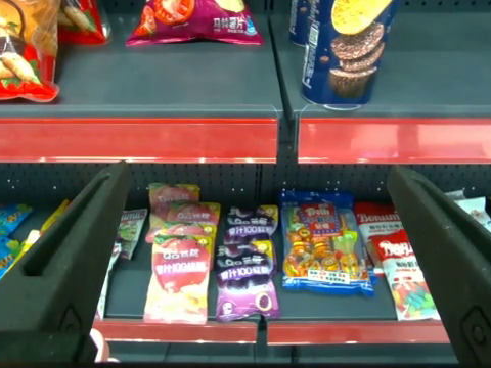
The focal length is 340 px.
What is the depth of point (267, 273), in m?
0.615
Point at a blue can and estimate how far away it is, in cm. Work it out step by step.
Pixel: (351, 21)
Edge pixels: (308, 47), (381, 56)
Apparent size = √((381 - 308)² + (56 - 47)²) = 74 px
Actual size ≈ 6.0 cm
Distance from the camera = focal length · actual size / apparent size = 340 · 6.0 / 74 = 27.6 cm
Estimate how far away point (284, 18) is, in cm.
48.1
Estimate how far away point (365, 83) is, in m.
0.286
